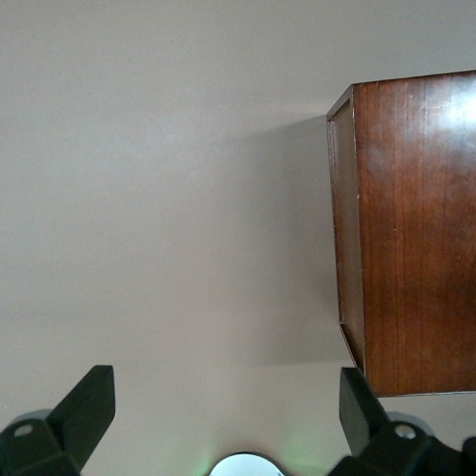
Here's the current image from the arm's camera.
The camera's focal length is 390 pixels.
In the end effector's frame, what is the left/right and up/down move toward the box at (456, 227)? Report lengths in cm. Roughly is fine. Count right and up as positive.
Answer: (22, 6)
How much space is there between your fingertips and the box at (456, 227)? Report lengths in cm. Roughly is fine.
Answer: 33
